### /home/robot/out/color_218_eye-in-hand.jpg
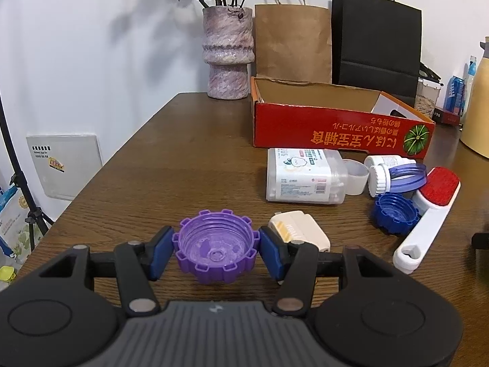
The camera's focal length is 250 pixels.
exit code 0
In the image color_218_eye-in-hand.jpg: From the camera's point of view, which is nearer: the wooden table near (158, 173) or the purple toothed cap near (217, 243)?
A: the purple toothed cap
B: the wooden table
A: the purple toothed cap
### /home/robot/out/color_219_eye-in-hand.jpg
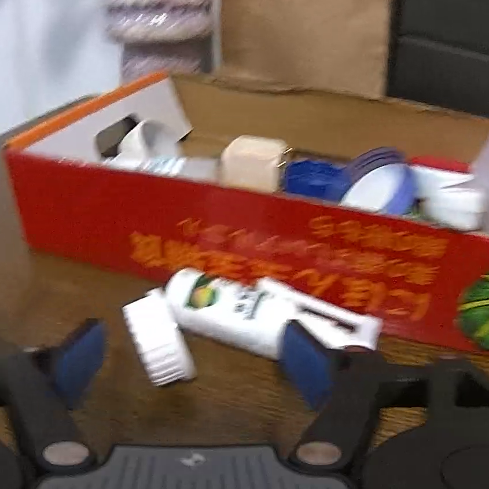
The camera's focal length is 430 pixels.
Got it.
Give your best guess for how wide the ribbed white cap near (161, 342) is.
19 millimetres
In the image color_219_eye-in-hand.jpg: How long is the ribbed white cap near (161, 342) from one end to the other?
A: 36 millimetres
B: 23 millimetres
A: 36 millimetres
